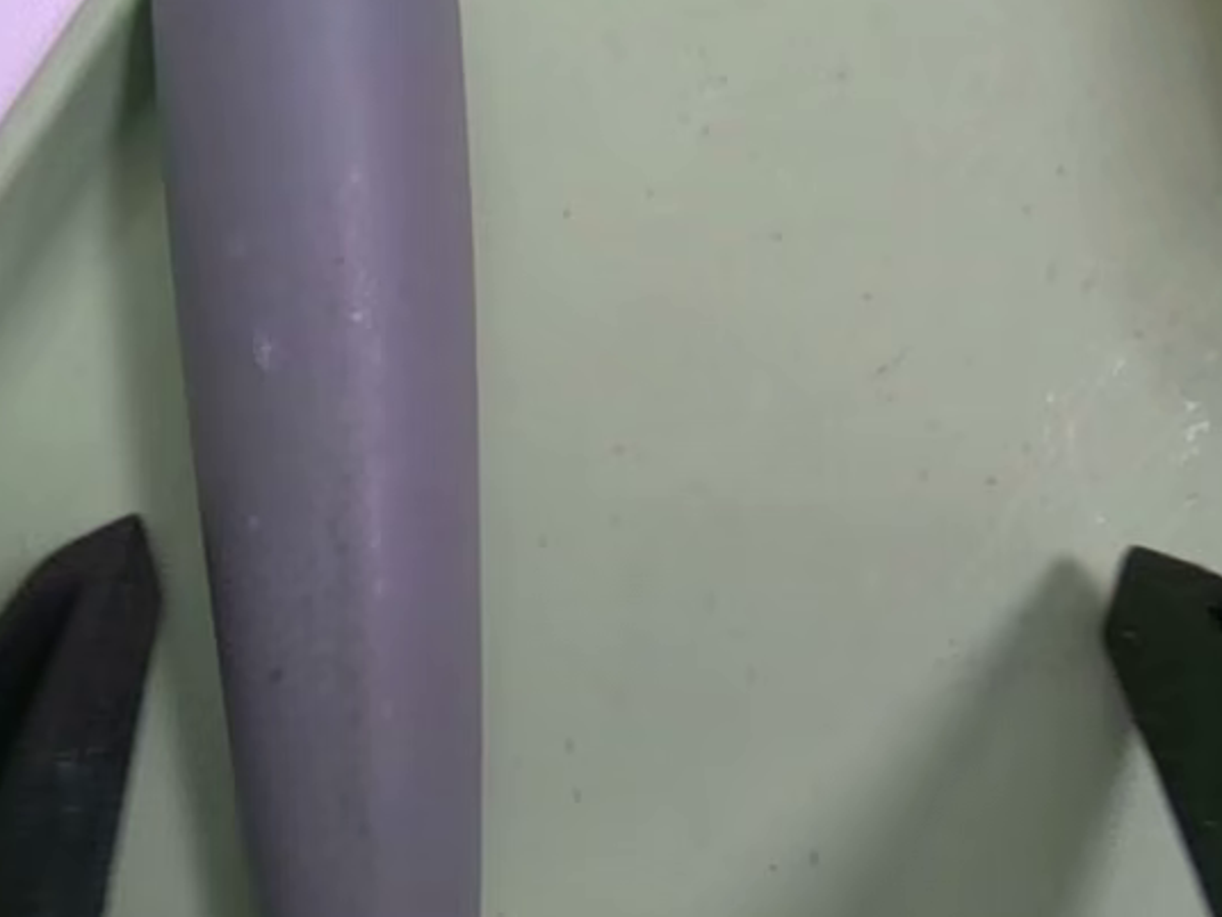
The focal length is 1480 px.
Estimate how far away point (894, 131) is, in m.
0.129
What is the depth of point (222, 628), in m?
0.118
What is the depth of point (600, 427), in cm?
12.9
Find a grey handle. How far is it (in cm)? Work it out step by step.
Position in the image: (308, 60)
Edges: (192, 429), (474, 408)
Size in pixels = sqrt((474 - 192)**2 + (429 - 408)**2) = 283 px
Physical size ~ 2.2 cm
Distance = focal length * physical size / size in pixels = 1480 * 2.2 / 283 = 11.5 cm
